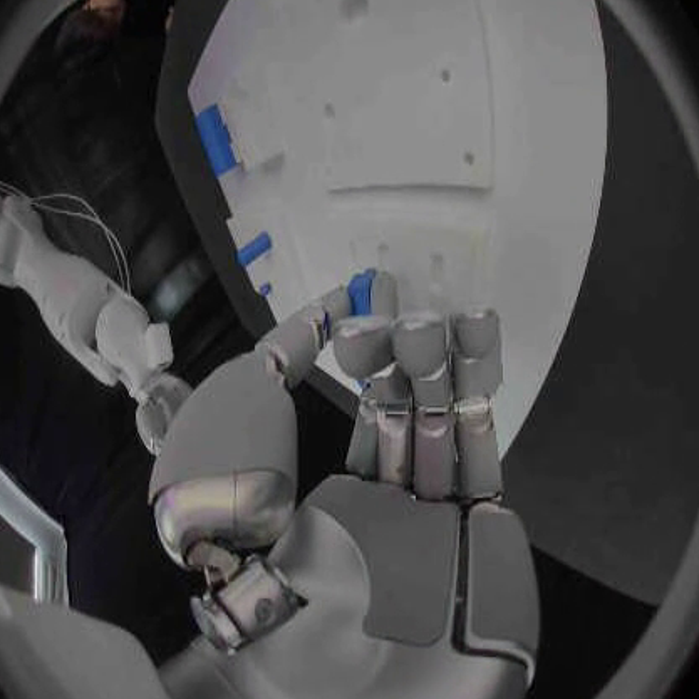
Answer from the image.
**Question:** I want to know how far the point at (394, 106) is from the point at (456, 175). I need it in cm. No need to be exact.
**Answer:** About 4 centimetres apart.

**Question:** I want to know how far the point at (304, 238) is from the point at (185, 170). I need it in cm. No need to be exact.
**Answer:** About 39 centimetres apart.

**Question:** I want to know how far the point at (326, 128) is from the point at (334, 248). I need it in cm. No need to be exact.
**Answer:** About 8 centimetres apart.

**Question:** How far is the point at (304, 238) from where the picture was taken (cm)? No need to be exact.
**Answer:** The depth is 21 centimetres.

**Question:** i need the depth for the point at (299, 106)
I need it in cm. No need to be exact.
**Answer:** The depth is 12 centimetres.

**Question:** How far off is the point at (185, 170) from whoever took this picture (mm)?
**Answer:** Around 340 millimetres.

